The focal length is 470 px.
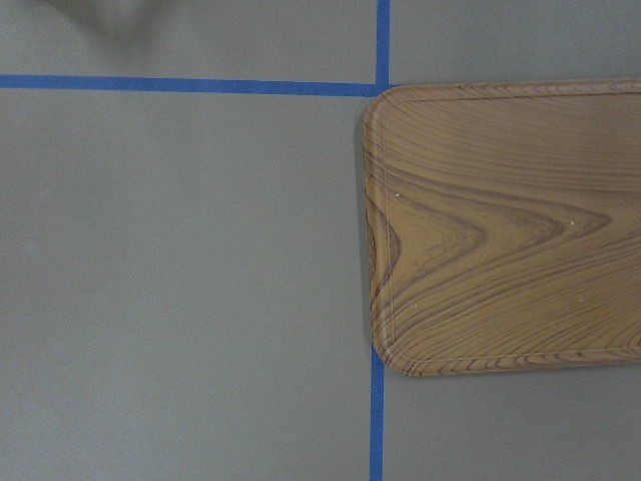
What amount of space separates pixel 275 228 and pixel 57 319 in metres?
0.18

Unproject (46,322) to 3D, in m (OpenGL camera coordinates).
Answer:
(-0.206, -0.059, -0.349)

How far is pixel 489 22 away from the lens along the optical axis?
0.36 m

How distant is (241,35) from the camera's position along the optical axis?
35.4 centimetres

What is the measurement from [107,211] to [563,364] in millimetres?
361

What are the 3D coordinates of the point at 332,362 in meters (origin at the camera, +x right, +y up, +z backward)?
(0.008, -0.091, -0.356)

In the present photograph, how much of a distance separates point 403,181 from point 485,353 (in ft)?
0.46

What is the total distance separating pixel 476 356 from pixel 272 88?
0.829ft

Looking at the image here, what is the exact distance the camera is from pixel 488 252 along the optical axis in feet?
1.14

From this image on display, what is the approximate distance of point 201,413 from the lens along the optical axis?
35.3 centimetres

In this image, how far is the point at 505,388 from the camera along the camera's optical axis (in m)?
0.36

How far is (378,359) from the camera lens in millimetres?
357

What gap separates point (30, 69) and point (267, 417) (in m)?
0.32

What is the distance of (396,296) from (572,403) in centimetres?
16.4

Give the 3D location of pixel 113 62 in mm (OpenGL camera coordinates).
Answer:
(-156, 136, -350)

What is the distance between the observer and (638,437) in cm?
36.2

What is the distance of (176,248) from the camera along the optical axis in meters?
0.35

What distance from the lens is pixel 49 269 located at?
1.145 feet
